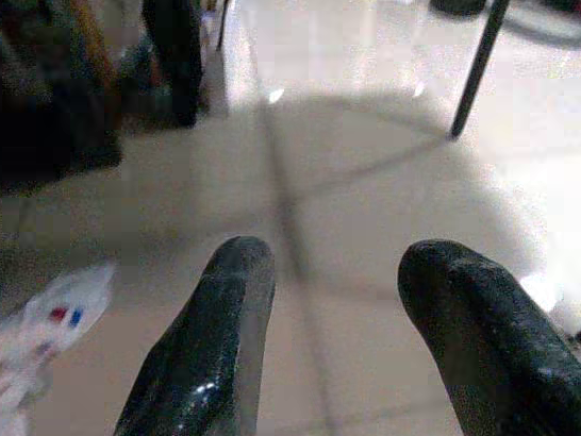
Need depth of pixel (337, 191) from the camera.
=> ~92.7 cm
Need depth of the tiled floor at pixel (330, 190) from the camera.
=> ~92.8 cm
Need depth of pixel (424, 271) from the camera.
=> ~8.7 cm
Need depth of pixel (500, 275) from the camera.
=> ~7.4 cm
Need depth of pixel (55, 299) from the camera.
=> ~76.8 cm
Need depth of pixel (138, 133) from the camera.
=> ~107.7 cm
What's the distance between pixel (200, 119) and the tiled floor at pixel (330, 190)?
=> ~40.9 cm
Pixel (4, 167) is how far from the camera?
=> ~98.2 cm
